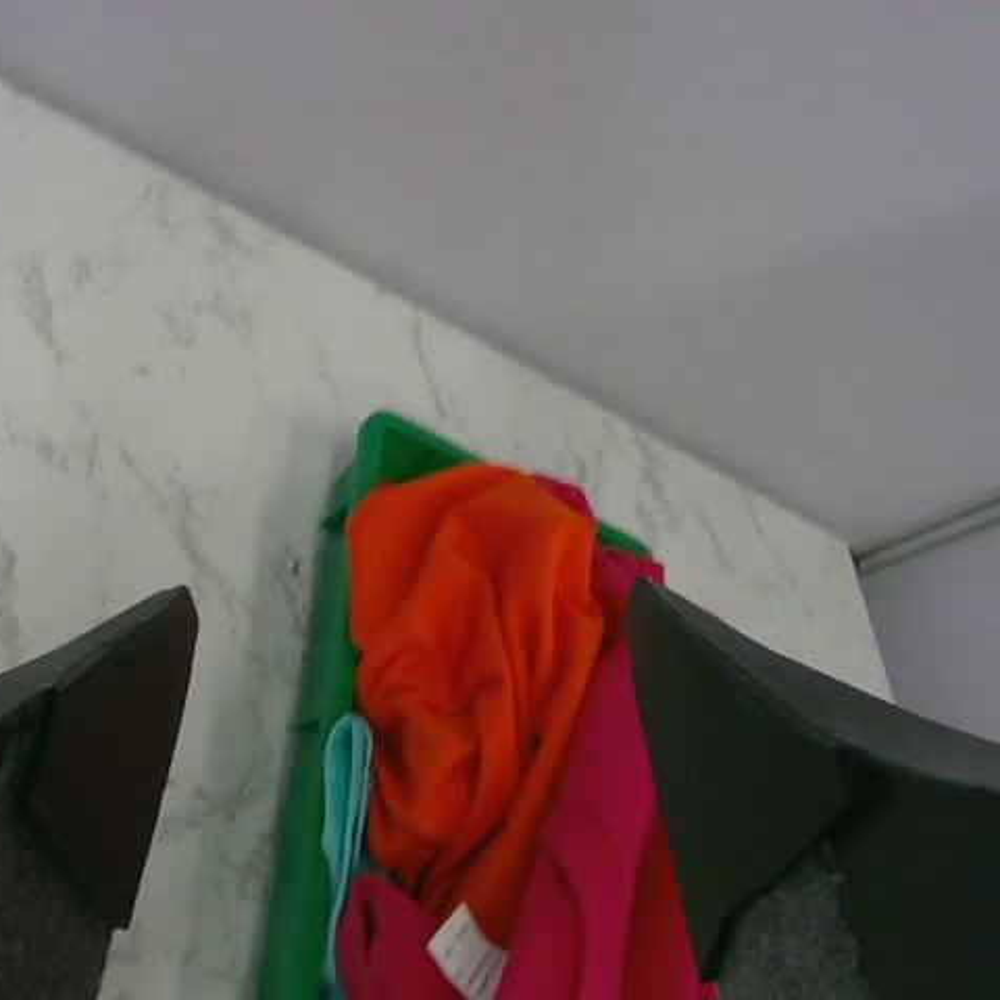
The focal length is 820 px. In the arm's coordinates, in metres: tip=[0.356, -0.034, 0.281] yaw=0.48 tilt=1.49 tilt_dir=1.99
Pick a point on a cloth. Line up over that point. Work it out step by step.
Cloth: at (473, 605)
Spot straight below the gripper: (35, 850)
Gap right in the picture ≈ 0.143 m
Gap up in the picture ≈ 0.105 m
Picture right, in the arm's axes = (cos(yaw), sin(yaw)) = (cos(0.48), sin(0.48)) = (0.887, 0.462)
Picture up, in the arm's axes = (-sin(yaw), cos(yaw)) = (-0.462, 0.887)
Move = gap right × picture right + gap up × picture up = 0.143 × (0.887, 0.462) + 0.105 × (-0.462, 0.887) = (0.078, 0.159) m
New position = tip + move = (0.356, -0.034) + (0.078, 0.159) = (0.434, 0.125) m
Distance to move = √(0.078² + 0.159²) = 0.177 m
Lined up before moving (within 0.02 m)? 0.177 ≥ 0.02, so no
